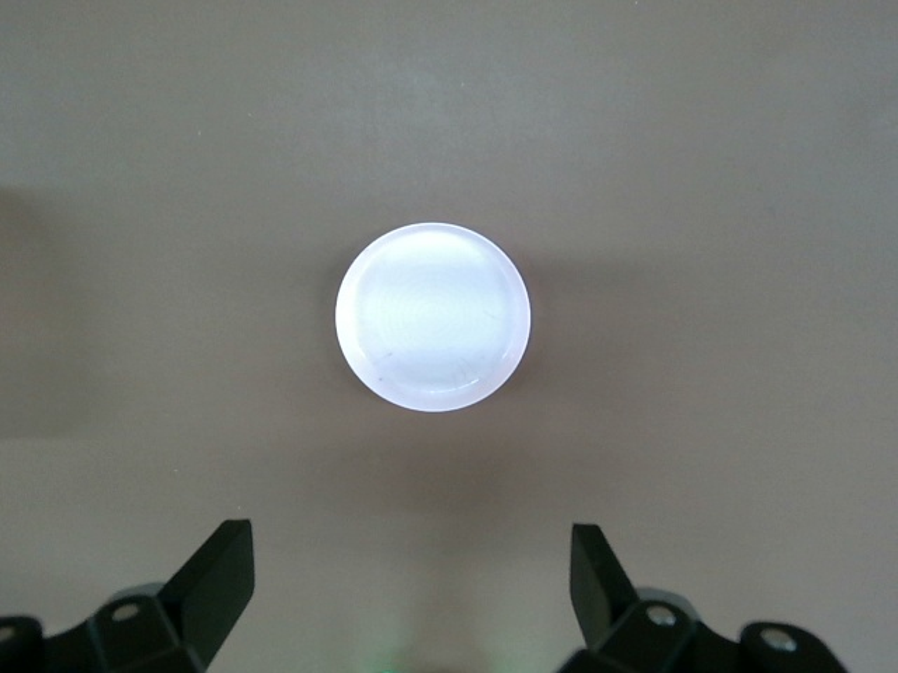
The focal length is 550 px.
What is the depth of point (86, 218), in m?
0.510
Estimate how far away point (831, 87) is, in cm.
47.4
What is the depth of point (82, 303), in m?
0.534
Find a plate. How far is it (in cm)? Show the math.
Pixel: (432, 316)
Opposite edges: (336, 317), (531, 317)
Size in the image = 531 - 336 = 195 px
True size: about 18.6 cm
Distance from the camera = focal length * true size / size in the image = 550 * 18.6 / 195 = 52.5 cm
